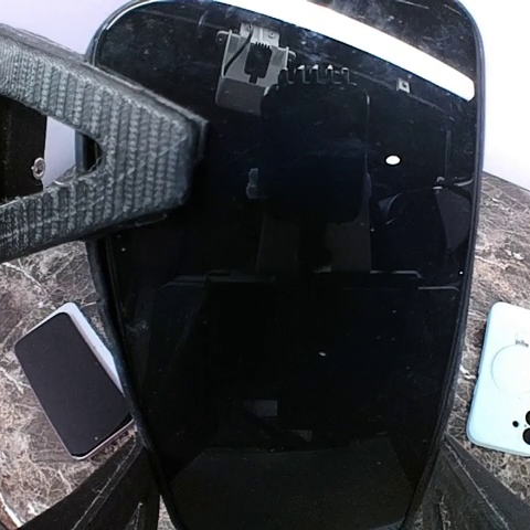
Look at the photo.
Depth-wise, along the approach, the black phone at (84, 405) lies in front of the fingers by 13.4 cm.
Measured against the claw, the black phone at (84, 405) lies left.
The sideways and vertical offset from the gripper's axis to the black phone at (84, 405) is 17.5 cm left and 13.8 cm down.
